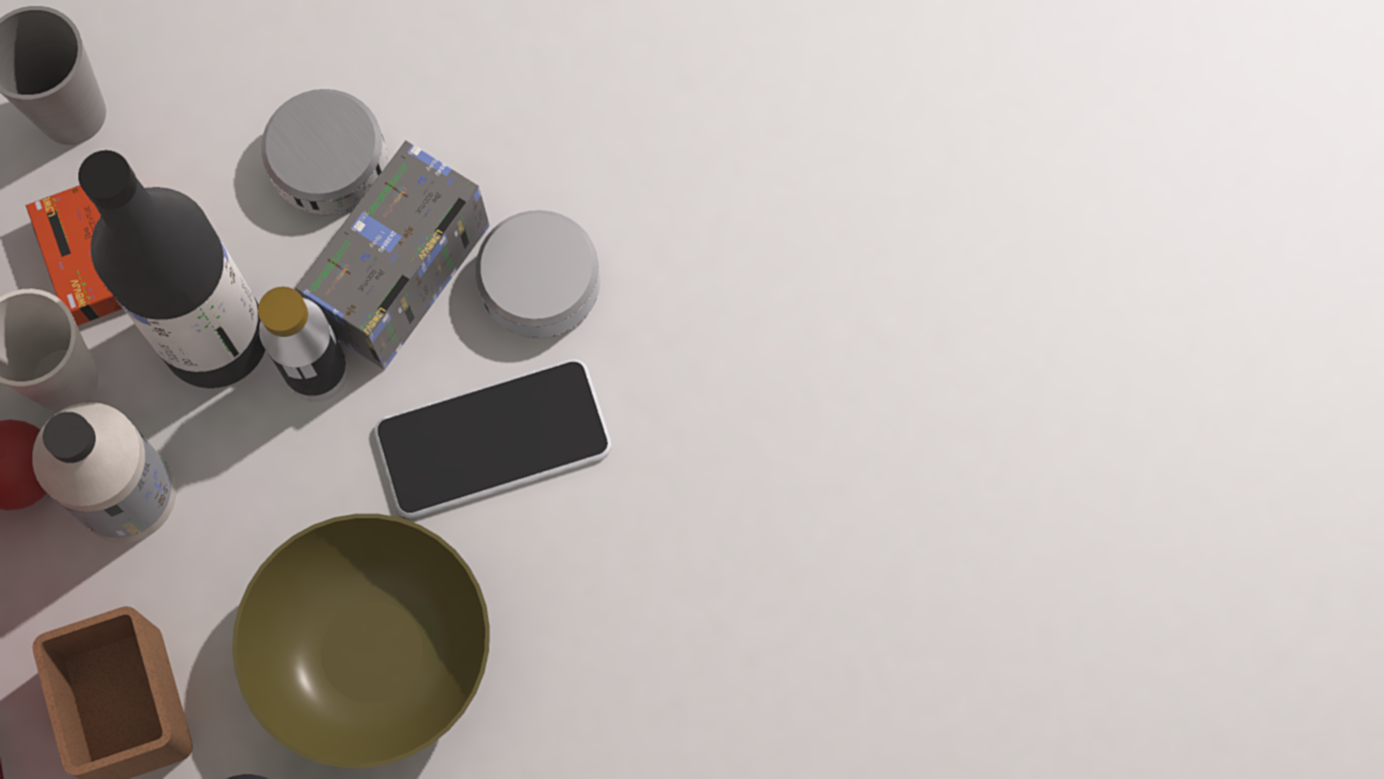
How far is the point at (1042, 406) from where the picture was taken?

1.6 m

Camera distance of the bowl near (361, 641)?

1.6 m

From the camera, how far is the bottle near (302, 345)?

1.5 m

